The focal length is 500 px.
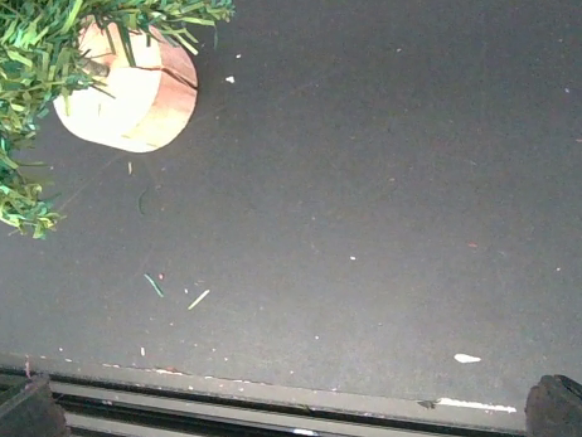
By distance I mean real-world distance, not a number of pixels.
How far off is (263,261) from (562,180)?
0.200m

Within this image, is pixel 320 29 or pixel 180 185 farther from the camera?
pixel 180 185

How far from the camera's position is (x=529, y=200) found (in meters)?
0.305

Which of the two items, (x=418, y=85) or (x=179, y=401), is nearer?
(x=418, y=85)

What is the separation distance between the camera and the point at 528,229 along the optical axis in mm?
304

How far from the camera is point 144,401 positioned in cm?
38.9

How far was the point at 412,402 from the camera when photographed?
32.5 centimetres

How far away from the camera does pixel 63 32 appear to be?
0.184 meters

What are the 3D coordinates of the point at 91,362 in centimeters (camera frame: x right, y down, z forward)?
(-16.5, 11.9, 40.1)

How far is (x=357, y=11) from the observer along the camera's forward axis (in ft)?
1.122

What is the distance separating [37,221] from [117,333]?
21.4 cm

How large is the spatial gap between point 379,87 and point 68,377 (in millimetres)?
345

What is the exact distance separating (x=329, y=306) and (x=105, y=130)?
0.198 m

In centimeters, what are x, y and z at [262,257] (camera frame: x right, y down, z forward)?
(-2.1, 2.8, 35.7)

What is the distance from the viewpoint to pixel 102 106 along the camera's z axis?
342 mm

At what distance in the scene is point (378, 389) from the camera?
0.330 m

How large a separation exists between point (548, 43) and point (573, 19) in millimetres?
19

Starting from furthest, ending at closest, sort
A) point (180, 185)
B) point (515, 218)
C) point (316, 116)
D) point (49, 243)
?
point (49, 243), point (180, 185), point (316, 116), point (515, 218)

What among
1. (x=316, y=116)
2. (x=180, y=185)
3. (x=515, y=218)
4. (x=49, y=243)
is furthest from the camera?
(x=49, y=243)

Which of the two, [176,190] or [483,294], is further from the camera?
[176,190]

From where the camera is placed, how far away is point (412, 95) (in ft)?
1.079

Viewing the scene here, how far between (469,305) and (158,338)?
23.1 cm

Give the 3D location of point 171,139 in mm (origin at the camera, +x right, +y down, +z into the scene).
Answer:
(-92, -61, 381)
